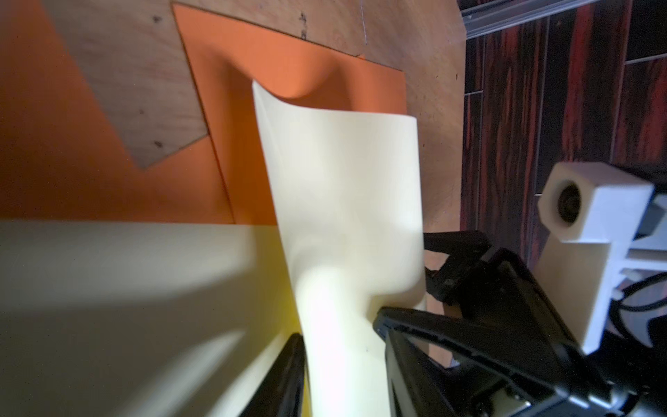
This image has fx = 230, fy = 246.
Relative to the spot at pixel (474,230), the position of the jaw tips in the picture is lower.
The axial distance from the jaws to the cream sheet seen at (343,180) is 4 cm.
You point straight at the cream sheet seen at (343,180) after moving 0 cm right and 5 cm up.
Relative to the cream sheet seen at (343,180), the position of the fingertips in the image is lower.
